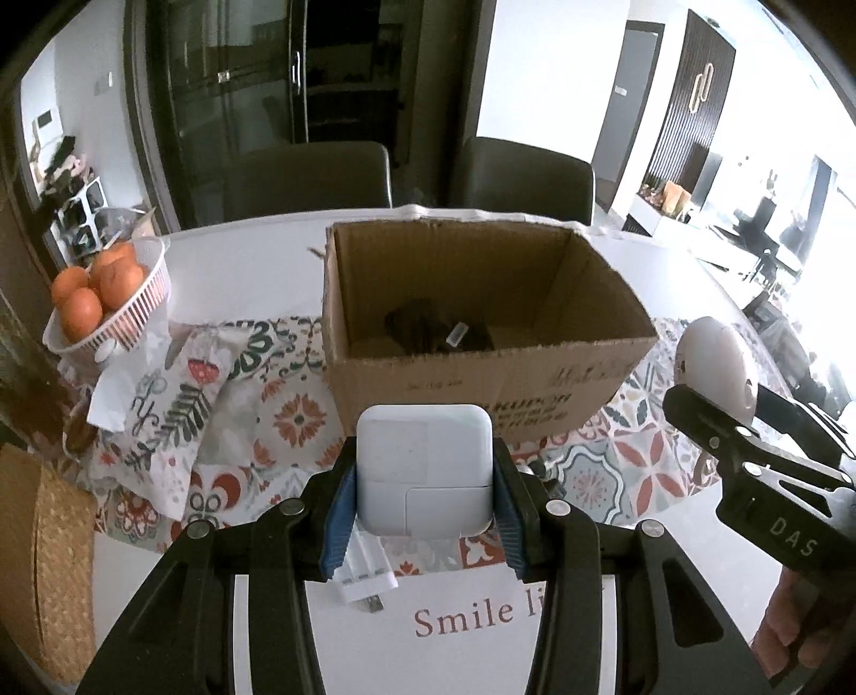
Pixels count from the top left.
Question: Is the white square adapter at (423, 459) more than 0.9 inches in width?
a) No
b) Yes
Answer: b

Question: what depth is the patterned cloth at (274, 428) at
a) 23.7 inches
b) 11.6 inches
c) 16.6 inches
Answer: b

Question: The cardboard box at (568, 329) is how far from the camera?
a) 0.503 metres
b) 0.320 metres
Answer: b

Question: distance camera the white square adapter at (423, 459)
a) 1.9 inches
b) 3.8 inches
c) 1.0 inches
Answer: b

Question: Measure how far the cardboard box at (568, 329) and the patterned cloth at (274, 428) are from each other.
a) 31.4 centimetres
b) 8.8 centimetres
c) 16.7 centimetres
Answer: a

